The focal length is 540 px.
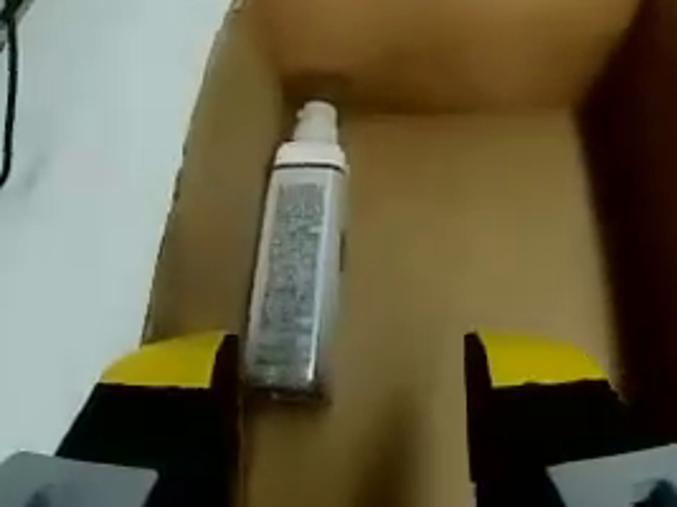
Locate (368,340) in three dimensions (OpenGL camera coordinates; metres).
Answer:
(0.011, -0.032, -0.194)

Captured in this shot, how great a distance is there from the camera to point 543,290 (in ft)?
0.628

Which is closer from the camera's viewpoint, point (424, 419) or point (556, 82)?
point (424, 419)

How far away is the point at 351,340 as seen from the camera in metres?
0.195

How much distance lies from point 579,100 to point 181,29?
0.221m

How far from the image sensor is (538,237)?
0.200 m

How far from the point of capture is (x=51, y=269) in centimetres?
22.7

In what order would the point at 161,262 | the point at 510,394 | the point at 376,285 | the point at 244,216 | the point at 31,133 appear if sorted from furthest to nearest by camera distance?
1. the point at 31,133
2. the point at 376,285
3. the point at 244,216
4. the point at 161,262
5. the point at 510,394

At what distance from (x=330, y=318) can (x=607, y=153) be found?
136 mm

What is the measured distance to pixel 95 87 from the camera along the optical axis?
0.887ft

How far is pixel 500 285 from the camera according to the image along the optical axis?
195 mm

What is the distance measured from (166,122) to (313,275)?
129mm

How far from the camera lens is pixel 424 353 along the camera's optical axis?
0.190m

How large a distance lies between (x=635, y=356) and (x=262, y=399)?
0.135 meters

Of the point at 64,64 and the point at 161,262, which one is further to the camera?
the point at 64,64

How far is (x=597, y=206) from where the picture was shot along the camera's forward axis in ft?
0.656

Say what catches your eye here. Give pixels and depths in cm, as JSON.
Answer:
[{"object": "white cap", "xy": [315, 125], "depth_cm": 20.6}, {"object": "box floor", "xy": [422, 214], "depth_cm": 21.1}]

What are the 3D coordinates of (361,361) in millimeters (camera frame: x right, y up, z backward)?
(8, -40, -192)
